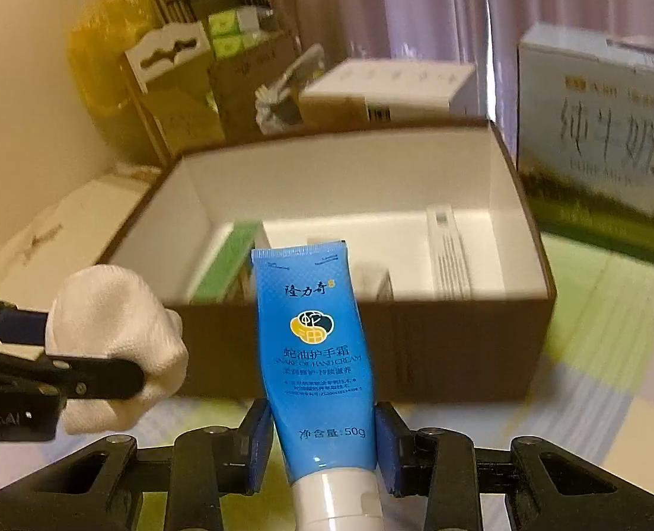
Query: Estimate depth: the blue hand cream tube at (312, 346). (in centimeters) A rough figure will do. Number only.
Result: 15
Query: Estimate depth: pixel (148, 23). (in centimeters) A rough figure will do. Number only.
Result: 125
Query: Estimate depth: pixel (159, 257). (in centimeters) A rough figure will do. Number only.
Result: 43
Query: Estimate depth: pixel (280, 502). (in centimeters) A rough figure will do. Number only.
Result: 28
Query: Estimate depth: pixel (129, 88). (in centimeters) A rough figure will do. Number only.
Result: 124
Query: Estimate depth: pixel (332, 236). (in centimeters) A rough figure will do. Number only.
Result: 49
